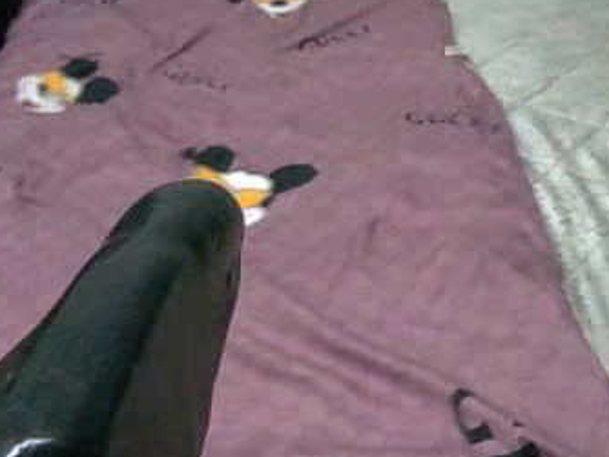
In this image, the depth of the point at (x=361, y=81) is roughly 0.840 m.
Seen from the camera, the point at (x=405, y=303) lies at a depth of 0.555 m.
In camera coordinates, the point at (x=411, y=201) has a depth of 0.657 m.
